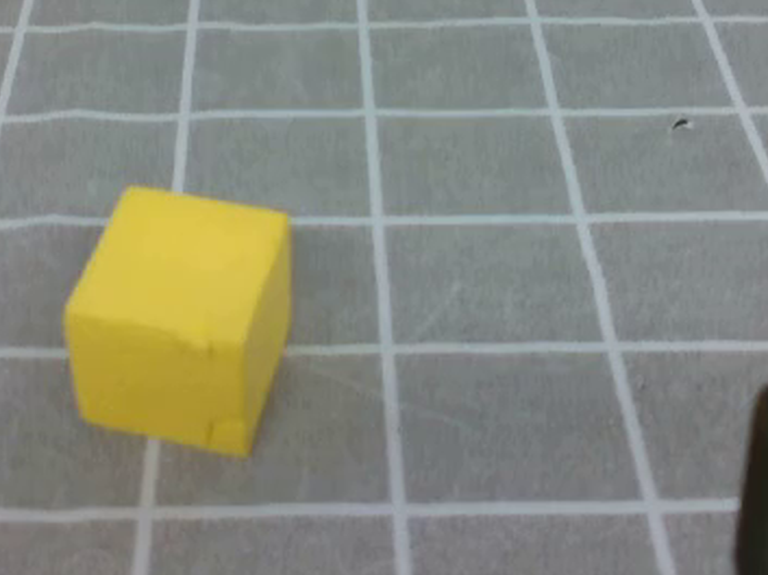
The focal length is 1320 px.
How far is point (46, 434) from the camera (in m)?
0.263
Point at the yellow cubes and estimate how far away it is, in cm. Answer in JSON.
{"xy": [179, 316], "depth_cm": 24.0}
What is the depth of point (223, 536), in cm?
24.5
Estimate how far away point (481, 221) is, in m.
0.308
